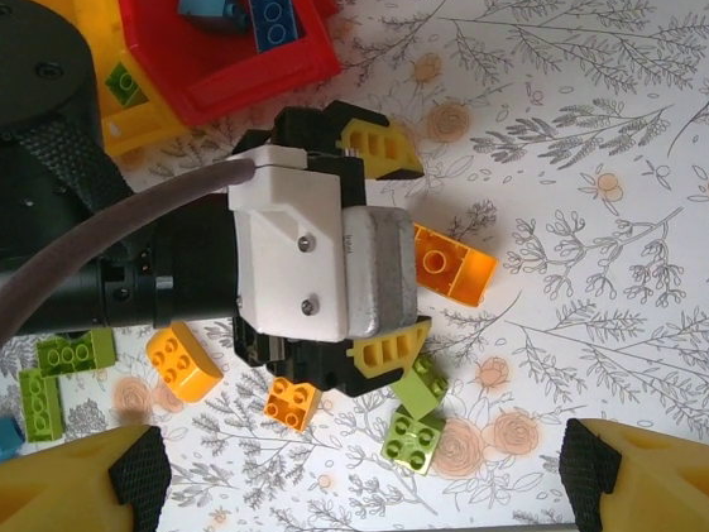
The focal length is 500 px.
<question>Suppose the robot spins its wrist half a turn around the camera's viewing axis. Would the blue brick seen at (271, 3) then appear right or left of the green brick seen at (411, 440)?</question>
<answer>right</answer>
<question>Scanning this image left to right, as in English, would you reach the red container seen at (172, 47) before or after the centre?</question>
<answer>before</answer>
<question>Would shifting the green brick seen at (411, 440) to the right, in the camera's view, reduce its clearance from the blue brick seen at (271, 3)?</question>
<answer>no</answer>
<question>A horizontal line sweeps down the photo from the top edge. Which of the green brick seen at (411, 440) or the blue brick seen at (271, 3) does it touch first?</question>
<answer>the blue brick</answer>
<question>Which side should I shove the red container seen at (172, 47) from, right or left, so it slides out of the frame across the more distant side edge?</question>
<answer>left</answer>
